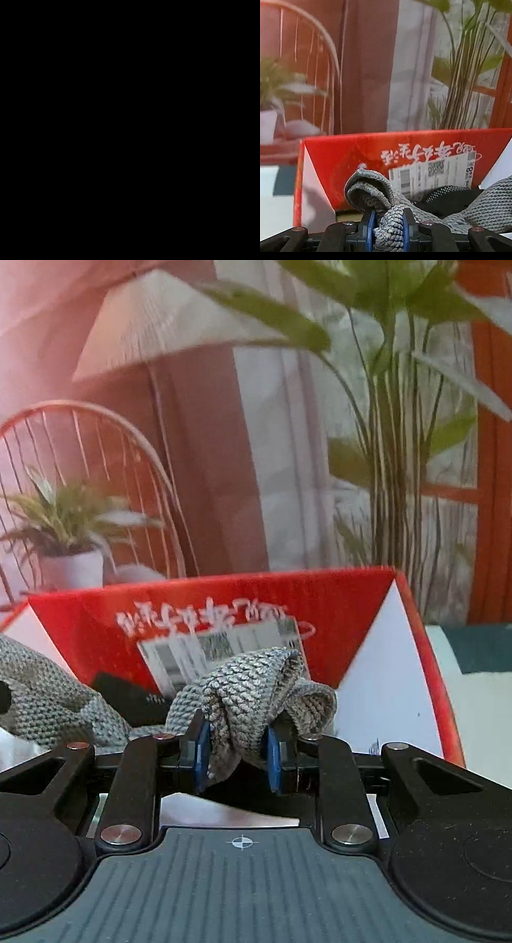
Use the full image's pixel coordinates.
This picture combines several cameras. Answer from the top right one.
Tell me the distance from the viewpoint to the open red cardboard box at (415, 147).
approximately 10.8 inches
Let me know the depth of the point at (410, 238).
approximately 3.6 inches
Kindly provide the distance between the point at (317, 134) and the open red cardboard box at (415, 147).
approximately 12.0 inches
Taking 30 inches as the threshold, is the point at (317, 134) beyond it from the camera?
nope
How far is the point at (455, 68) from where the picture was taken?
approximately 19.6 inches
